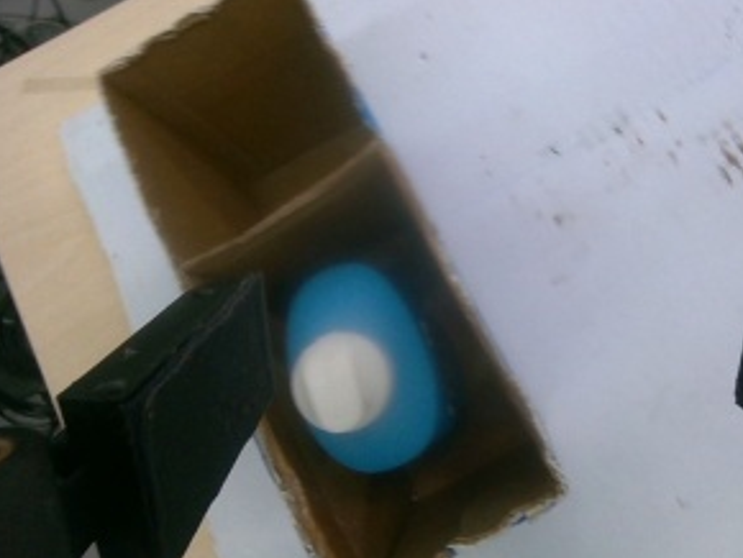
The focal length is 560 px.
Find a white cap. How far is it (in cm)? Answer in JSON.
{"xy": [342, 374], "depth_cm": 17.4}
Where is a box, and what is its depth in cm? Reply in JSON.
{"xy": [257, 83], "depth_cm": 30.2}
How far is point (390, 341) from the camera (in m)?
0.200
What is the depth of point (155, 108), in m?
0.280
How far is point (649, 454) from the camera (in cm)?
35.6
